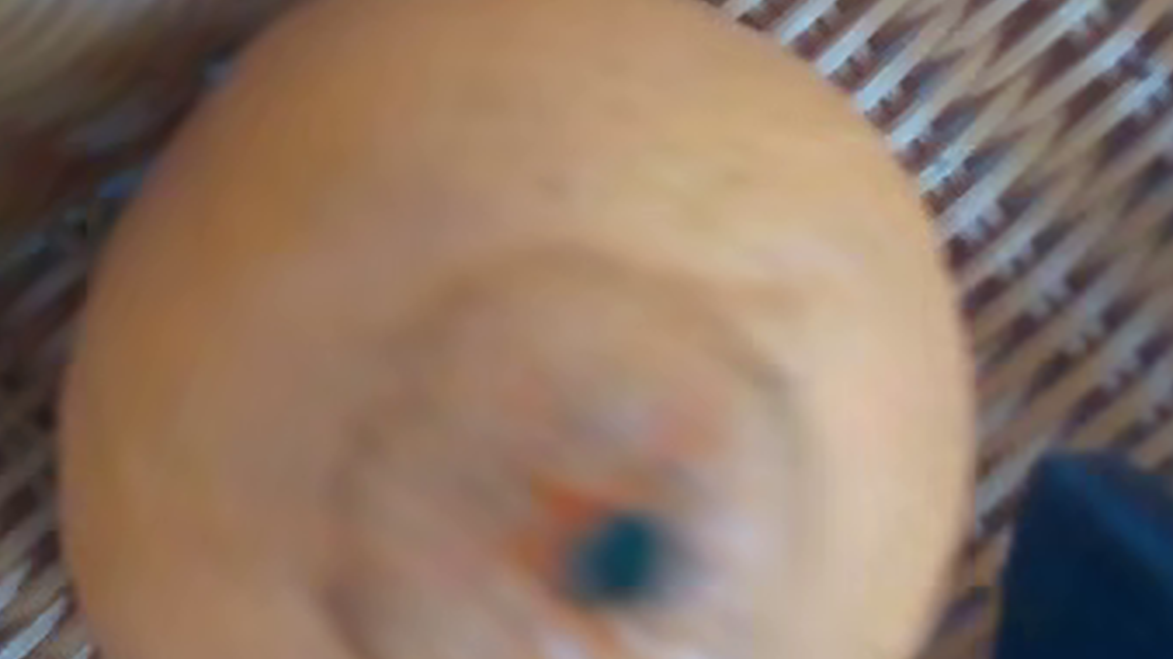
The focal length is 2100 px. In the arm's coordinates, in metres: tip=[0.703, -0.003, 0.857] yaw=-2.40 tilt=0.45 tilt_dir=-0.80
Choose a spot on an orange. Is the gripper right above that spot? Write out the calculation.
Orange: at (522, 417)
Where the gripper would land: (378, 533)
Gap right in the picture ~ 0.011 m
Gap up in the picture ~ 0.009 m
Picture right, in the arm's axes = (cos(yaw), sin(yaw)) = (cos(-2.40), sin(-2.40)) = (-0.737, -0.675)
Picture up, in the arm's axes = (-sin(yaw), cos(yaw)) = (0.675, -0.737)
Move = gap right * picture right + gap up * picture up = 0.011 * (-0.737, -0.675) + 0.009 * (0.675, -0.737) = (-0.002, -0.014) m
New position = tip + move = (0.703, -0.003) + (-0.002, -0.014) = (0.701, -0.017) m
Length of the move = sqrt((-0.002)**2 + (-0.014)**2) = 0.014 m
Lined up (within 0.02 m)? 0.014 < 0.02, so yes
